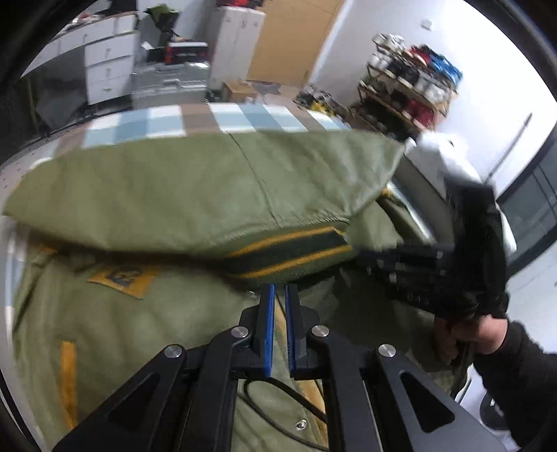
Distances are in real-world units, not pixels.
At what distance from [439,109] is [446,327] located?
1.30 meters

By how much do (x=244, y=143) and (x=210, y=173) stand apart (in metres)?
0.06

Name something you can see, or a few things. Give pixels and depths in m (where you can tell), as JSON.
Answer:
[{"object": "olive green jacket", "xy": [146, 333]}, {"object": "silver case", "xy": [171, 83], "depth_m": 0.844}]

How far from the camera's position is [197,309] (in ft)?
0.46

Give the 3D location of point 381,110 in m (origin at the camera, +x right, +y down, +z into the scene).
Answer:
(0.718, -0.865, 1.168)

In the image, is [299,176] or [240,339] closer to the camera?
[240,339]

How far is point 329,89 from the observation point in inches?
66.50

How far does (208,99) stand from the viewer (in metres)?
1.09

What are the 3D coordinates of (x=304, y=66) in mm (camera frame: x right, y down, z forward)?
(257, -1662, 1594)

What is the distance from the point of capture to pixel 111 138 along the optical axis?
0.688 feet

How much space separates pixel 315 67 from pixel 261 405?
7.910ft

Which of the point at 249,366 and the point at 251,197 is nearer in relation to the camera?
the point at 249,366

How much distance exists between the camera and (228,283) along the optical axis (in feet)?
0.52

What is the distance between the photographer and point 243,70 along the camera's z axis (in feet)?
3.64

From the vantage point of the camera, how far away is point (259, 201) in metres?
0.17

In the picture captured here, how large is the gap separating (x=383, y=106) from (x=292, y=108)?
117.4 centimetres

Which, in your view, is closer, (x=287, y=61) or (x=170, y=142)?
(x=170, y=142)

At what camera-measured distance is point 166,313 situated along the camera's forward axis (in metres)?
0.13
